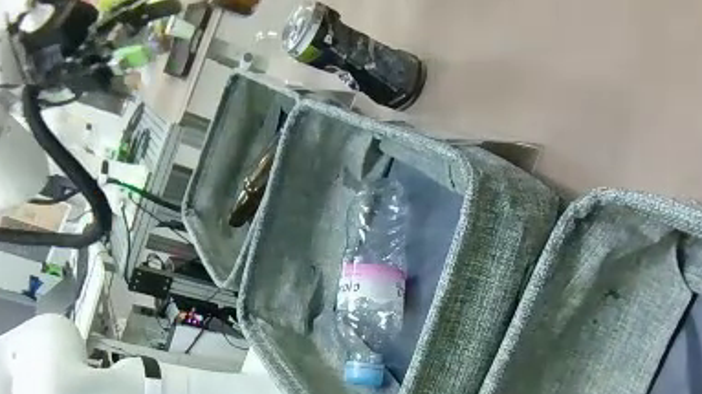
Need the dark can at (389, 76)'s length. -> approx. 5.6 inches
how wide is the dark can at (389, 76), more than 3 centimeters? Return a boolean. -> true
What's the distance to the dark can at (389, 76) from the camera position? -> approx. 23.5 inches
